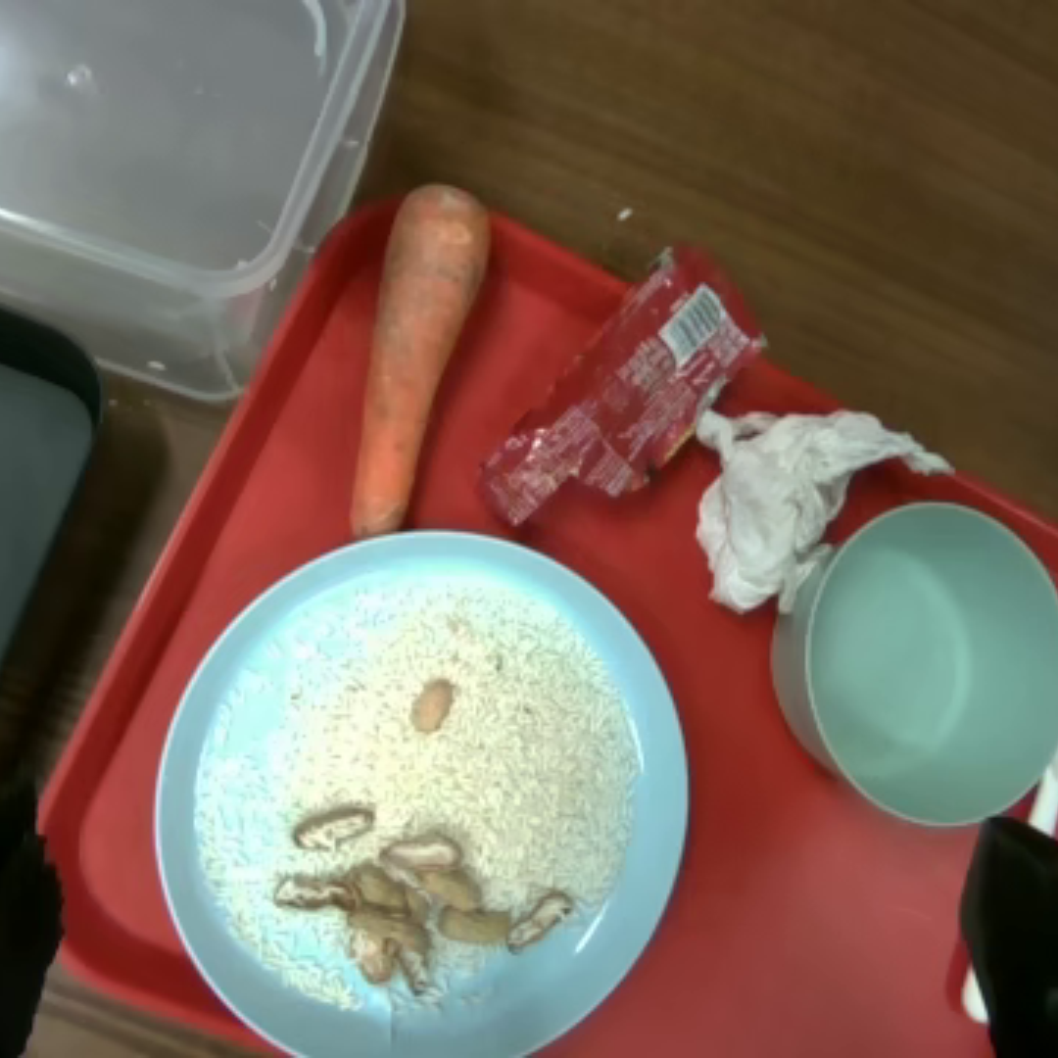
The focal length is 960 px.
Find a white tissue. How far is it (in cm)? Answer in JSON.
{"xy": [792, 456], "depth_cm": 36.6}
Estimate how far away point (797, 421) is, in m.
0.374
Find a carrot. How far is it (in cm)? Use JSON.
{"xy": [439, 230], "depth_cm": 33.0}
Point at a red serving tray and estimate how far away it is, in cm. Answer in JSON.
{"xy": [806, 956], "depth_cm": 37.7}
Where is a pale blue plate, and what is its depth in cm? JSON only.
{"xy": [556, 980], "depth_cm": 34.0}
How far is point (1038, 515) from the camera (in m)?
0.414
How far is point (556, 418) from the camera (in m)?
0.350
